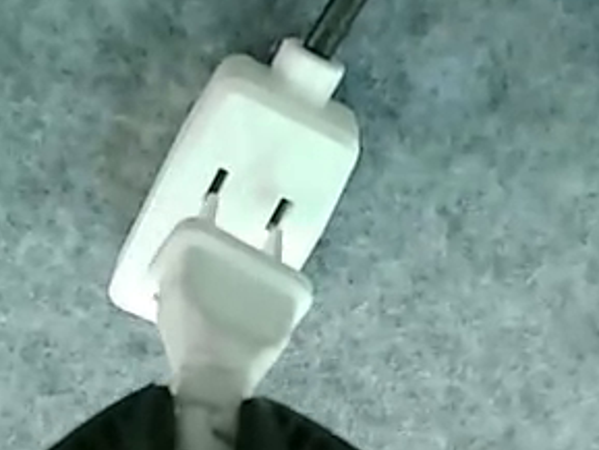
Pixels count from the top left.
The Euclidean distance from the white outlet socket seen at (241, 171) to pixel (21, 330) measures seven centimetres.
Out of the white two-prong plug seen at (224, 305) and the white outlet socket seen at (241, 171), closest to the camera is the white two-prong plug.
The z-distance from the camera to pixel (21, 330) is nineteen centimetres.
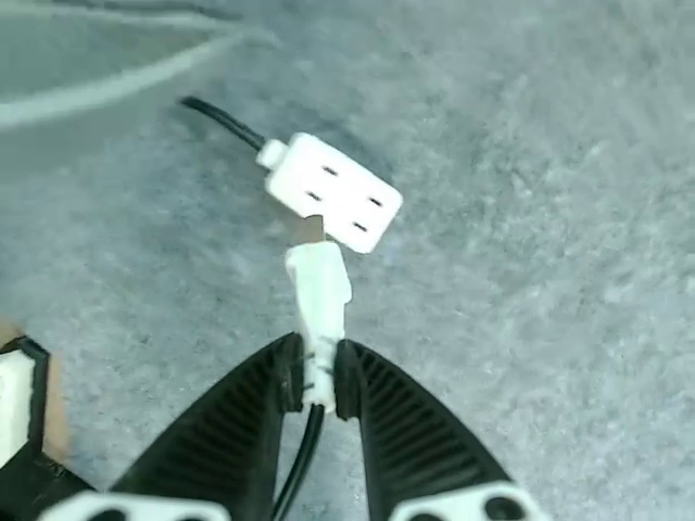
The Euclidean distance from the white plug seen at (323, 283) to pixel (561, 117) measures thirteen centimetres.
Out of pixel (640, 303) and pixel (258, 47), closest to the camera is pixel (258, 47).
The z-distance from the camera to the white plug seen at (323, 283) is fourteen centimetres.
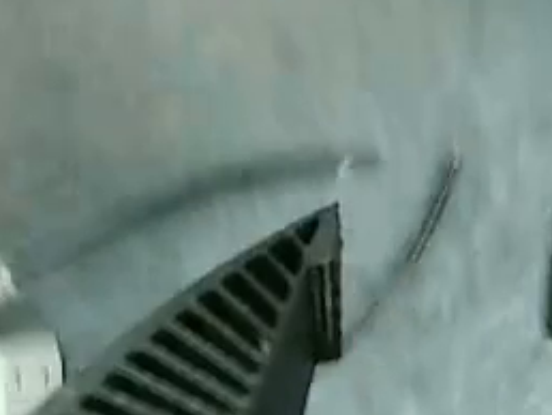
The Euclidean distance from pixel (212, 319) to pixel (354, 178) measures eighteen centimetres.
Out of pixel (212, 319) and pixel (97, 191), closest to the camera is pixel (212, 319).
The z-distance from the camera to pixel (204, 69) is thirty-one centimetres.
